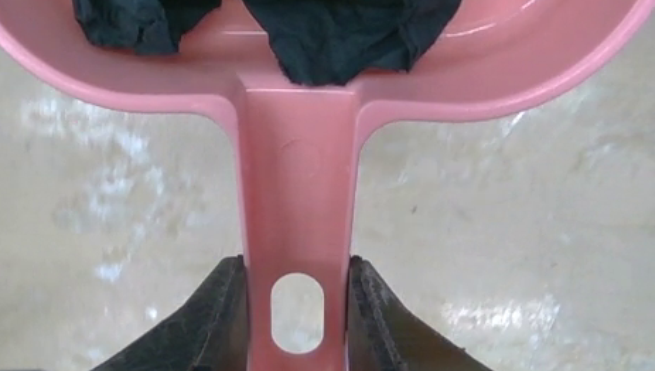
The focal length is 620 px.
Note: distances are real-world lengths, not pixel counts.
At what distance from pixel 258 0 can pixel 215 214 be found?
35.2cm

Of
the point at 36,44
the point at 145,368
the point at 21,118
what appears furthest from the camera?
the point at 21,118

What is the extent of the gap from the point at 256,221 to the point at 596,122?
37.1cm

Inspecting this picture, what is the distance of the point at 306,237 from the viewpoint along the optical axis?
13.8cm

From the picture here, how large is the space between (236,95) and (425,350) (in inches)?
2.57

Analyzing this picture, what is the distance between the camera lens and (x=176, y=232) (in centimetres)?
47.2

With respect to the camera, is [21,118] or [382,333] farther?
[21,118]

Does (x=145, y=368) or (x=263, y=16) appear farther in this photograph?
(x=263, y=16)

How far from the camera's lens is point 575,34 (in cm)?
12.8

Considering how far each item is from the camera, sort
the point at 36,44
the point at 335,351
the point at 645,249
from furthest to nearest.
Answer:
the point at 645,249
the point at 335,351
the point at 36,44

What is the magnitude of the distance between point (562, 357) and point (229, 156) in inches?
11.34

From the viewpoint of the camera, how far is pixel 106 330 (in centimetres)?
48.2

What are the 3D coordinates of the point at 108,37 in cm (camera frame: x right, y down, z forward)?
(-4.8, -3.2, 13.3)

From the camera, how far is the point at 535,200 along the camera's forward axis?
0.449 meters

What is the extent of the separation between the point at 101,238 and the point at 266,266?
1.234ft

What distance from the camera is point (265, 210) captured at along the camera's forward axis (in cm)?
13.6

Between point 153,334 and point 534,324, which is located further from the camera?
point 534,324

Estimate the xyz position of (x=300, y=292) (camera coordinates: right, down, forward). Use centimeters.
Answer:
(-2.1, 8.1, 46.5)

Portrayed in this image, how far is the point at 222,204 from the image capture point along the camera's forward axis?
46.7cm

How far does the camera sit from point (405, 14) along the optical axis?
0.127 meters

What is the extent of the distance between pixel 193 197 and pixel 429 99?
1.199ft

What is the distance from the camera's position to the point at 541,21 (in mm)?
141

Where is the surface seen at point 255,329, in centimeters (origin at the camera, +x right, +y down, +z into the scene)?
(-1.7, 3.3, 14.0)
